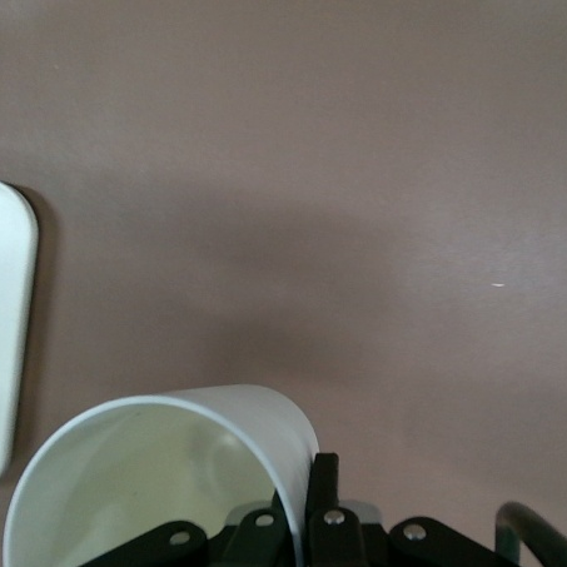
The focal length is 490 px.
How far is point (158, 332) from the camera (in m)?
0.325
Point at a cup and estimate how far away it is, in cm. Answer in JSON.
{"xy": [137, 463], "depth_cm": 18.3}
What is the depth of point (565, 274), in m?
0.297
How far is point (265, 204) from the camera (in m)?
0.310
